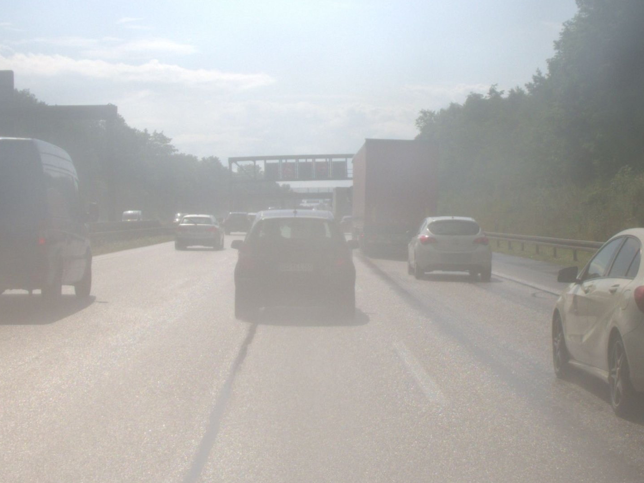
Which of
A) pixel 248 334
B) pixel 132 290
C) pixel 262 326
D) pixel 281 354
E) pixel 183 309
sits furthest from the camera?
pixel 132 290

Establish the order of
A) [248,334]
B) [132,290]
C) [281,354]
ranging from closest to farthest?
[281,354] < [248,334] < [132,290]

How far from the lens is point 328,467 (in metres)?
9.47

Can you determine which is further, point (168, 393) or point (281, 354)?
point (281, 354)

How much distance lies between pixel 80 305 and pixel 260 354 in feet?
28.5

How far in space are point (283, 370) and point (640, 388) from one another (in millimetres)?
4696

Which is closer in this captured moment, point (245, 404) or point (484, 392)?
point (245, 404)

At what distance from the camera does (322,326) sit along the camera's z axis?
2106 centimetres

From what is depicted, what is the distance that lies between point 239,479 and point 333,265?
40.2ft

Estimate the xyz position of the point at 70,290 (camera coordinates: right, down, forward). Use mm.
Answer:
(-3871, 742, 23737)

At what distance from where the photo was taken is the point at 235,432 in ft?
35.8

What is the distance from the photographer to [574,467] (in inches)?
376

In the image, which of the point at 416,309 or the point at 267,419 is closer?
the point at 267,419

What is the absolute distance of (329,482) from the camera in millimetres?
8921

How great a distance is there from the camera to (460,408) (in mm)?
12184

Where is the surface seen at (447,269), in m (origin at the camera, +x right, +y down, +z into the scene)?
(2.86, 0.63, 35.22)

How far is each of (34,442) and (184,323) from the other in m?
10.8

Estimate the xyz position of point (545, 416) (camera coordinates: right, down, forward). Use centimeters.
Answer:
(169, 131, 1169)

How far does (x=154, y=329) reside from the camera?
65.8ft

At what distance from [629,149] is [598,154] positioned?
612cm

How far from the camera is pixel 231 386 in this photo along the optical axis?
13.9m

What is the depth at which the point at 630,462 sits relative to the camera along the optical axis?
31.7ft

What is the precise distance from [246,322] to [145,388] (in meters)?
7.59
